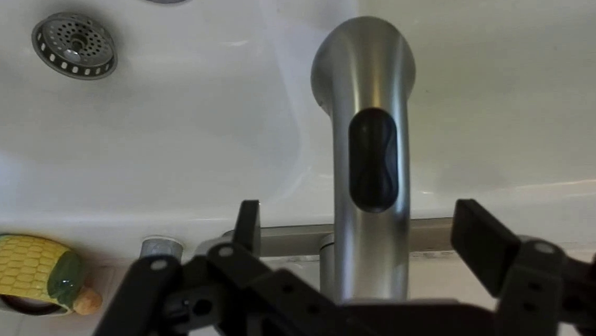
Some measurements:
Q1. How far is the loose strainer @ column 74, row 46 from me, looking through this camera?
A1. 42.2 cm

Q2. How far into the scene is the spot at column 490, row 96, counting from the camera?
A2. 36.8 cm

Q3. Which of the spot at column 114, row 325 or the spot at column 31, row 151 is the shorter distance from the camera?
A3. the spot at column 114, row 325

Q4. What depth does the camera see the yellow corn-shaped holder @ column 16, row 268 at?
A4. 38.4 cm

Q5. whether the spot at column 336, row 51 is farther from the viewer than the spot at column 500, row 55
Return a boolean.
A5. false

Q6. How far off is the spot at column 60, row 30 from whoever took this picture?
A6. 41.2 cm

